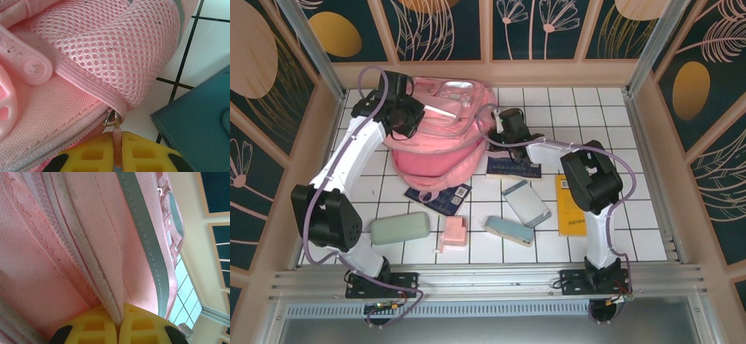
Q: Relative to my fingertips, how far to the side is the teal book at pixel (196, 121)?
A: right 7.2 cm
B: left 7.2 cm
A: A
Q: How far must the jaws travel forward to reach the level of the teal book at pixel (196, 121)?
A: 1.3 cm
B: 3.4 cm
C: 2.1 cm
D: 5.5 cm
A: B
